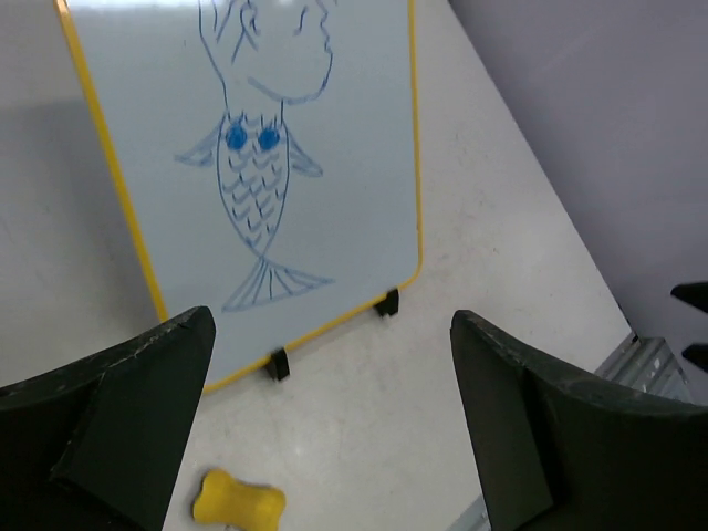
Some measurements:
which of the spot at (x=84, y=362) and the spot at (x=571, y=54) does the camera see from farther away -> That's the spot at (x=571, y=54).
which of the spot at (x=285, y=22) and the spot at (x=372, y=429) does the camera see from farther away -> That's the spot at (x=372, y=429).
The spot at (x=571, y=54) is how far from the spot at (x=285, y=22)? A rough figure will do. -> Around 580mm, point to point.
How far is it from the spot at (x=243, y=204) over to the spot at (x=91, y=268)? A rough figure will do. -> roughly 149mm
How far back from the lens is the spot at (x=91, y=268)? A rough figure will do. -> Estimated at 361mm.
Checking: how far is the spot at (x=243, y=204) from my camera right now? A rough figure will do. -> Somewhere near 325mm.
